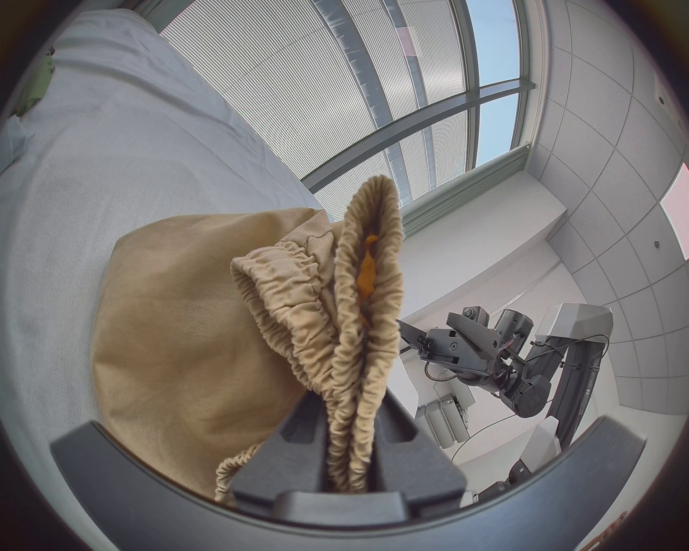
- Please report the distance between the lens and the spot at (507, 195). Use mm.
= 1696
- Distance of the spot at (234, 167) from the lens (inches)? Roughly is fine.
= 15
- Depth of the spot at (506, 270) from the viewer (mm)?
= 1947
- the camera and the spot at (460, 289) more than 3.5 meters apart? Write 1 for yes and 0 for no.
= 0
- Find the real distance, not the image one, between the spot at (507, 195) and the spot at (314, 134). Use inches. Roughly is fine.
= 90
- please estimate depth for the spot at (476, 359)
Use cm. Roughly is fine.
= 17
